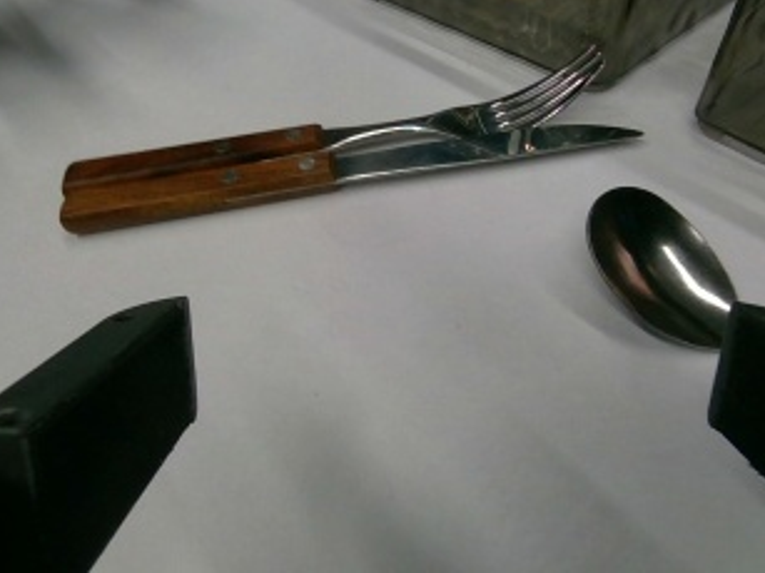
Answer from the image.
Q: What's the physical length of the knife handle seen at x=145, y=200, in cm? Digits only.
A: 9.8
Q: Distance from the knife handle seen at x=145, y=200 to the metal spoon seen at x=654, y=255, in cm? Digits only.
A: 16.3
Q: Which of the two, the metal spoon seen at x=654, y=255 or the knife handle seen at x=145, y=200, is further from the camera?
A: knife handle
